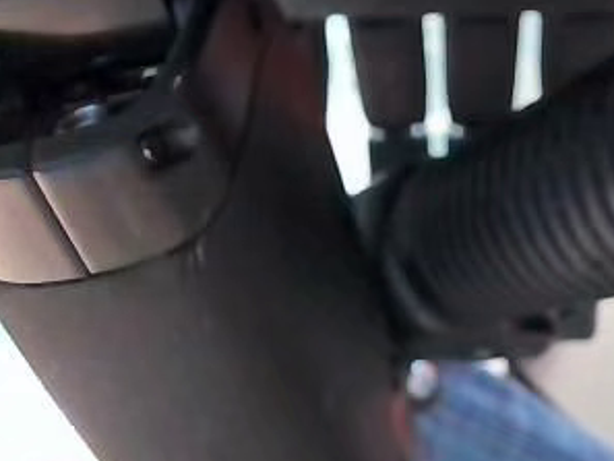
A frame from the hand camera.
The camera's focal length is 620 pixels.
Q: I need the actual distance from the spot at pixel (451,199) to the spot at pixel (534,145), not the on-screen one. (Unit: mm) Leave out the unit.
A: 15
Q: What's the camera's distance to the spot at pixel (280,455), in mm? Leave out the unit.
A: 80
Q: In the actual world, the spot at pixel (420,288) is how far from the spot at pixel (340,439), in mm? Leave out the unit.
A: 26
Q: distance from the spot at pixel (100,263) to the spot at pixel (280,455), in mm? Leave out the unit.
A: 34
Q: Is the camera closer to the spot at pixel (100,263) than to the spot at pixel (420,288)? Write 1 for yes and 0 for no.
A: 1
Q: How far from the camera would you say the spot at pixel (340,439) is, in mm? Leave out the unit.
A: 84
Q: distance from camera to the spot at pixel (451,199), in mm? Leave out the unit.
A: 90
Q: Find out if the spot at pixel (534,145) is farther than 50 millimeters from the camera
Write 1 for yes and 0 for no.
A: 1
